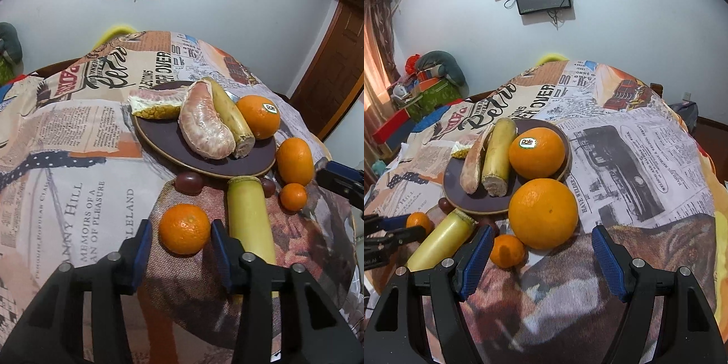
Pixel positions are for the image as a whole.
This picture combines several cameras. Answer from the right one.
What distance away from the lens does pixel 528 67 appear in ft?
4.092

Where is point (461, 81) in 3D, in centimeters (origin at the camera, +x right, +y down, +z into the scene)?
(-81.1, -98.0, 133.5)

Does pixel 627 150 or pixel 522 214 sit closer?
pixel 522 214

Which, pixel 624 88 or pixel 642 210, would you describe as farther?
pixel 624 88

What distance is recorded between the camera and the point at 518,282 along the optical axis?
13.5cm

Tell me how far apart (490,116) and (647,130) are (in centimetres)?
37.0

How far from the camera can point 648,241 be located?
152 millimetres

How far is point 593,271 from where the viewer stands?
0.133 metres

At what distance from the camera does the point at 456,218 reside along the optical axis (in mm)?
162

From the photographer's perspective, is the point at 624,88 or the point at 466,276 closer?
the point at 466,276

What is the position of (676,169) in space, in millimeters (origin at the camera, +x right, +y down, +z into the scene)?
(196, -20, 206)

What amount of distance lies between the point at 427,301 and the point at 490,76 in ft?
5.590

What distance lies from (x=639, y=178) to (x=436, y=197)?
288mm

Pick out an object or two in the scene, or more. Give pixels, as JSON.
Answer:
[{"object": "wall-mounted screen", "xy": [544, 5]}]

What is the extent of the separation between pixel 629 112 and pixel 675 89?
56.29 inches

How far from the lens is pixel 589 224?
0.540ft

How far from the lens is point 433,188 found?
23.6 cm

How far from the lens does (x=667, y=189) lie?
0.622 feet
